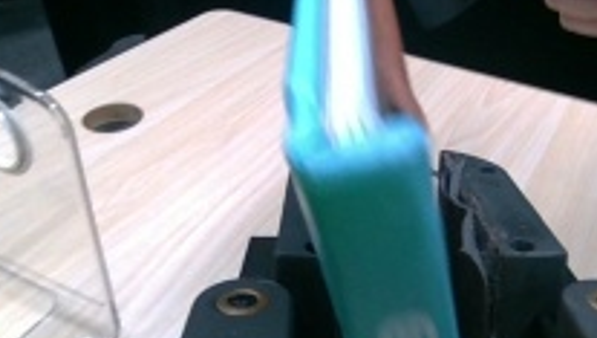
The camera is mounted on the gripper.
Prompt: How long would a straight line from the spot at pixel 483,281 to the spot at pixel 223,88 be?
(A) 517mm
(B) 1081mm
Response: (A)

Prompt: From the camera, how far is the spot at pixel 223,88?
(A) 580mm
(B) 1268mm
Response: (A)

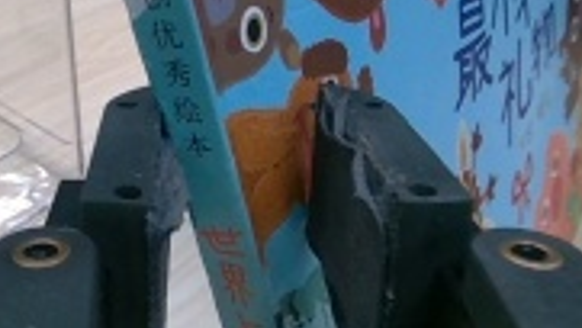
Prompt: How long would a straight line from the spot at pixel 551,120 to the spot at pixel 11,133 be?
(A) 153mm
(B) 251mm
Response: (B)

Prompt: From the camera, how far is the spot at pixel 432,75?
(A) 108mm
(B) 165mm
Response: (B)

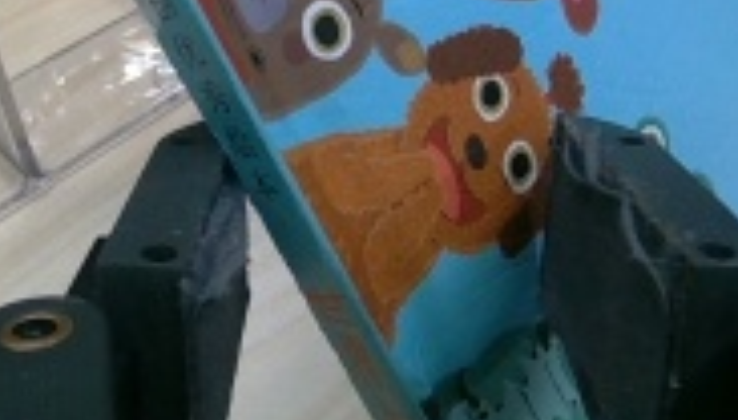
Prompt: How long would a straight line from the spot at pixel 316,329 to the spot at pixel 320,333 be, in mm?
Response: 2mm.

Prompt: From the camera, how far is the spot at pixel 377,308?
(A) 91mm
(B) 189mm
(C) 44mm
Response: (A)

